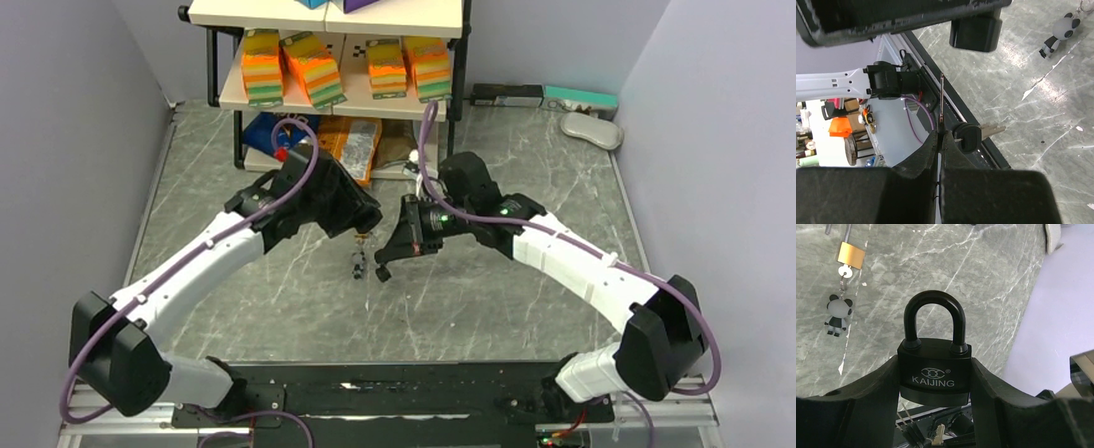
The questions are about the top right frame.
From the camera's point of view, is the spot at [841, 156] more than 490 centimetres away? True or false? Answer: False.
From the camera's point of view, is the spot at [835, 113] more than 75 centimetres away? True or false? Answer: True.
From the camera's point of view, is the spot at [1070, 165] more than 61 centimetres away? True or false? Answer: False.
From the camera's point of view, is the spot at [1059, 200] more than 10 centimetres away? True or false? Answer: True.
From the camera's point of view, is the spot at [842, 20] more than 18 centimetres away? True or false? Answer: False.
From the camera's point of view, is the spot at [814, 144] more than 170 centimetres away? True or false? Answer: True.
